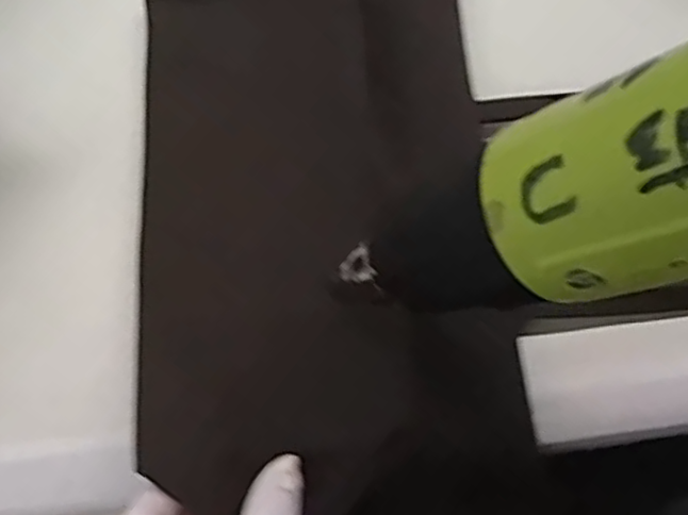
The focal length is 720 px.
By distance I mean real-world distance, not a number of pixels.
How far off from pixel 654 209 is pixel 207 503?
9.50 inches

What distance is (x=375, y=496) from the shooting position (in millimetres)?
366

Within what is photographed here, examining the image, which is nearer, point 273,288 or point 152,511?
point 152,511

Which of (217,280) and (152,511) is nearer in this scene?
(152,511)

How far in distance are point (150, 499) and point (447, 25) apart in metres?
0.345

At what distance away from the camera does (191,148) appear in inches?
17.33

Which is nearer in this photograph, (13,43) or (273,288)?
(273,288)

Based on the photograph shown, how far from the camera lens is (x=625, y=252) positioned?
8.77 inches

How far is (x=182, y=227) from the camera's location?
0.405 metres

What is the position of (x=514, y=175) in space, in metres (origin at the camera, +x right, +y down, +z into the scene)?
(0.058, -0.028, 0.244)

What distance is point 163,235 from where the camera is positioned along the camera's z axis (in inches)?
15.91

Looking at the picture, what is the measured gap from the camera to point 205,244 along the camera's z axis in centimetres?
39.7

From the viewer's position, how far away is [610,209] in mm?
219

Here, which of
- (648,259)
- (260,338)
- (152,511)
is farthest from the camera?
(260,338)

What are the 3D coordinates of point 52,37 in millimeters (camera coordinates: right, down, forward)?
(-209, -158, 523)

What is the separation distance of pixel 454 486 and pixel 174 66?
306 mm

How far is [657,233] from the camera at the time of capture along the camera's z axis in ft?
0.698

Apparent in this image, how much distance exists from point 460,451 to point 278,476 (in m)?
0.101

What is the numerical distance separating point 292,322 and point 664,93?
0.739ft

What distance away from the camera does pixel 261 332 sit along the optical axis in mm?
376

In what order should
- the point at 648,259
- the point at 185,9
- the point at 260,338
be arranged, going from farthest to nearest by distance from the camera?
the point at 185,9 > the point at 260,338 > the point at 648,259

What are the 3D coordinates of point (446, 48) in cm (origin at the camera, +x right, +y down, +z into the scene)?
(6.8, -13.8, 47.6)

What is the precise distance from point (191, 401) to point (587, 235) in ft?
0.711
